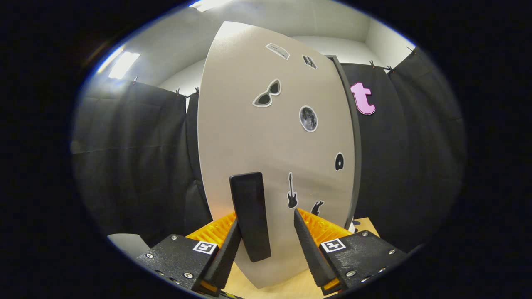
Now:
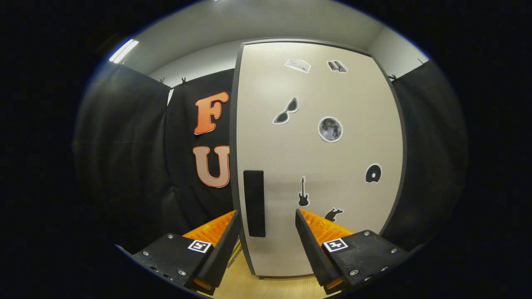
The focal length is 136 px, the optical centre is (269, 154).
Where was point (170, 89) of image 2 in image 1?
[186, 97]
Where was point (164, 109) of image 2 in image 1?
[184, 115]
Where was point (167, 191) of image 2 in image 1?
[190, 183]
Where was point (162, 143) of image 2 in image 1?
[185, 145]
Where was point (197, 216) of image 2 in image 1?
hidden
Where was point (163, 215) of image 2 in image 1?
[186, 203]
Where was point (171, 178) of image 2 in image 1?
[194, 173]
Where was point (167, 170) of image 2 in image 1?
[191, 166]
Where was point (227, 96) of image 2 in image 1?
hidden
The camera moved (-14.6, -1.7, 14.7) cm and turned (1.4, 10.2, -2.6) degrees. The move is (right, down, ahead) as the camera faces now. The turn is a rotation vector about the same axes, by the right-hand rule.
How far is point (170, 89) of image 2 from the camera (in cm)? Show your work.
Match in image 1: (186, 97)
Lens distortion: too large to triangulate
Estimated depth ≈ 82.9 cm
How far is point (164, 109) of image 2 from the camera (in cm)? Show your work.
Match in image 1: (184, 115)
Lens distortion: too large to triangulate
Estimated depth ≈ 79.1 cm
